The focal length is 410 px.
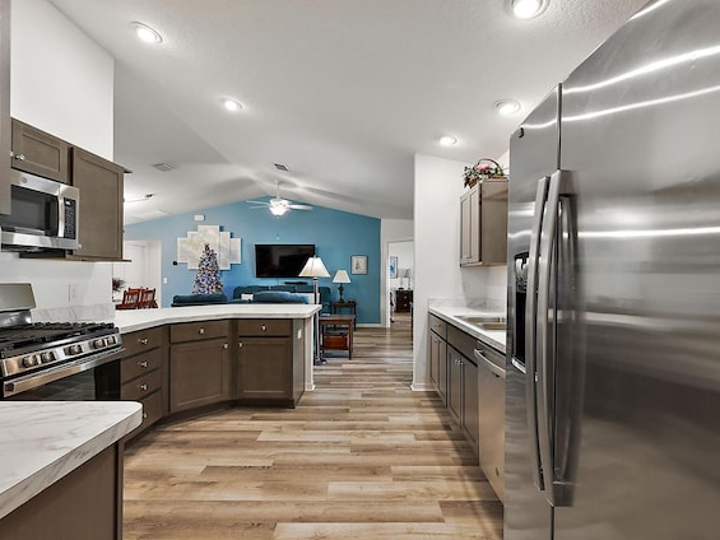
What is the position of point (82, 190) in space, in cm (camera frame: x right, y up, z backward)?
(-181, 52, -266)

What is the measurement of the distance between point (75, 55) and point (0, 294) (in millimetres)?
1796

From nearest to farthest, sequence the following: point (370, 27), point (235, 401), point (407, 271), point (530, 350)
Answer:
point (530, 350) < point (370, 27) < point (235, 401) < point (407, 271)

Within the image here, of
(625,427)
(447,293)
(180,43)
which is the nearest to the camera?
(625,427)

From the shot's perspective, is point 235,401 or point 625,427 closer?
point 625,427

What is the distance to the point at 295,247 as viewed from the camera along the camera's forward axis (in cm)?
971

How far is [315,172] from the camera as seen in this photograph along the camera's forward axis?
20.9ft

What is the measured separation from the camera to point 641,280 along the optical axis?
0.71 metres

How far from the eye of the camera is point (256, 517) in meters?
2.03

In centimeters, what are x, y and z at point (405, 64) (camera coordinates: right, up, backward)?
(30, 135, -266)

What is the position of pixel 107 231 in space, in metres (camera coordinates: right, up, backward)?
(-1.79, 0.27, -2.89)

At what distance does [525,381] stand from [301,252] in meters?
8.77

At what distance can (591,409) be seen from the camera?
2.84 feet

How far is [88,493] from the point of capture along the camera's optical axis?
79cm

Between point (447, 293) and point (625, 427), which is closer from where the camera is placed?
point (625, 427)

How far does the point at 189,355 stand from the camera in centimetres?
332

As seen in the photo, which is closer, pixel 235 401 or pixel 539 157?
pixel 539 157

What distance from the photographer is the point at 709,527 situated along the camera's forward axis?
22.4 inches

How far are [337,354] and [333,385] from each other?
71.4 inches

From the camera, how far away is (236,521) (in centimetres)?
200

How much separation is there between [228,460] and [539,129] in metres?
2.60

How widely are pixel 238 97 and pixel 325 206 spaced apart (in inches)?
240

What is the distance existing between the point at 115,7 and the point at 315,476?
10.5ft
